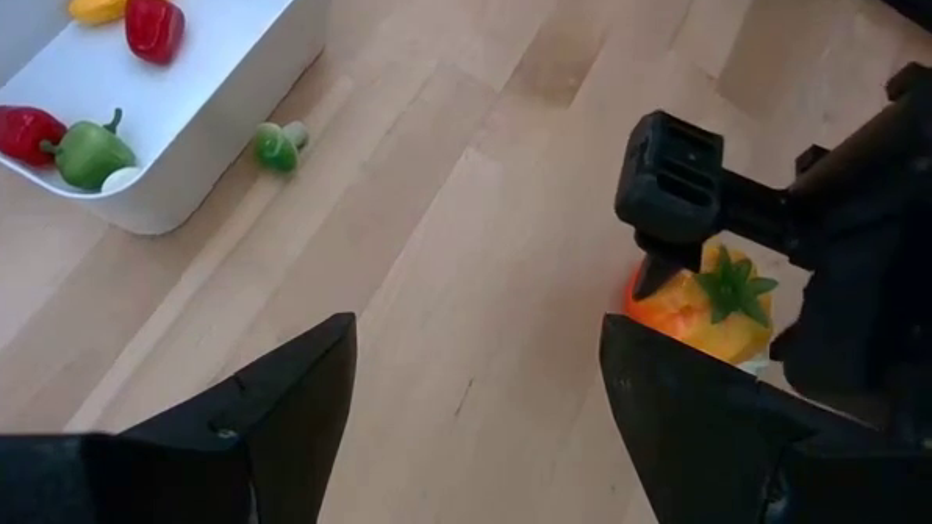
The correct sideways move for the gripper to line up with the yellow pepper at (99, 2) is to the left.
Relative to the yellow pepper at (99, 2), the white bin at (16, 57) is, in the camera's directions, 3.9cm left, 3.5cm down and 1.0cm back.
